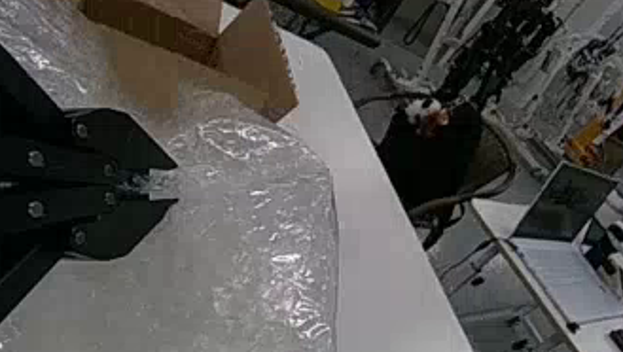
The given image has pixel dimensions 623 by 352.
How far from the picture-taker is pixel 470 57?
2.88m

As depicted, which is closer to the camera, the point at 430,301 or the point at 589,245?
the point at 430,301

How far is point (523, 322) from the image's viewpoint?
6.250ft

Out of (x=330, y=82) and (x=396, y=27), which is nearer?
(x=330, y=82)

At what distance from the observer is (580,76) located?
3.46 metres

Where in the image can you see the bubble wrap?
(249,269)

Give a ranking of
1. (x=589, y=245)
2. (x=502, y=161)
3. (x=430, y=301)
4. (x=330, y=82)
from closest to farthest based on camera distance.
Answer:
(x=430, y=301), (x=330, y=82), (x=589, y=245), (x=502, y=161)

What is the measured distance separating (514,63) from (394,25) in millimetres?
1961

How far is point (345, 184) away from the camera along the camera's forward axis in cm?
61.8

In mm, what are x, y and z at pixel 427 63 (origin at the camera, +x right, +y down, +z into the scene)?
(1019, -992, 3560)

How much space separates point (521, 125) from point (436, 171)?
3809 mm

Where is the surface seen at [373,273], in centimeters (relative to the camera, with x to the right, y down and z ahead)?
(7.8, 12.1, 50.5)

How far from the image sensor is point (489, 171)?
145.9cm

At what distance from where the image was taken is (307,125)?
685mm

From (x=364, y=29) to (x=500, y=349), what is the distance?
155.8cm

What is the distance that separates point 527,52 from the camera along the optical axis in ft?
9.68

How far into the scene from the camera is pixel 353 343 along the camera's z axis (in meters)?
0.41

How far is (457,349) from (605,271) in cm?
92.6
